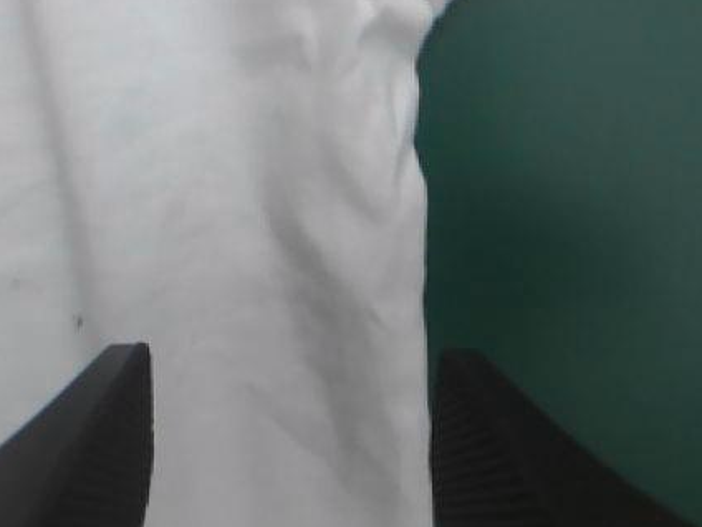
Input: Determine the lateral and vertical displacement of the end effector required to align it with the T-shirt at pixel [88, 83] in the gripper's frame. Tell me briefly.
Output: Move 4.3 cm left and 3.3 cm up.
Input: Along the viewing direction, how far away is the T-shirt at pixel [88, 83]? Tell me briefly.
Output: 17.5 cm, roughly.
